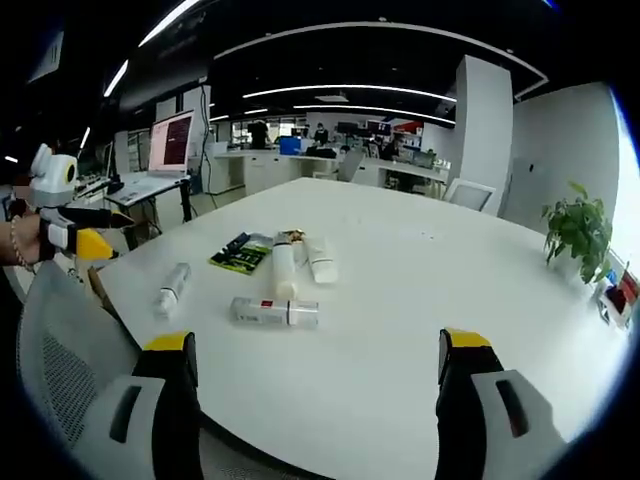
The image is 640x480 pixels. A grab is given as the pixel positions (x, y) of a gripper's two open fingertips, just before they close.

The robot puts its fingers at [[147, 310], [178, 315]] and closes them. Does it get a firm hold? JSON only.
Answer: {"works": false, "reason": "off_balance"}

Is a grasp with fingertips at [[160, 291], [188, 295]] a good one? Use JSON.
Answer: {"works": true}

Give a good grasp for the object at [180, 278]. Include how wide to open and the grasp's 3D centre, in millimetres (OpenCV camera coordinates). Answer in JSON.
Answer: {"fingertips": [[153, 301], [183, 307]], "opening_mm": 69, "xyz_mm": [-247, 105, 274]}

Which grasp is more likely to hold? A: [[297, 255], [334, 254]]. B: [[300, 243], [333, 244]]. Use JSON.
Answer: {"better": "A", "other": "off_balance"}

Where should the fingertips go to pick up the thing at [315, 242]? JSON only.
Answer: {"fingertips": [[301, 266], [340, 265]]}

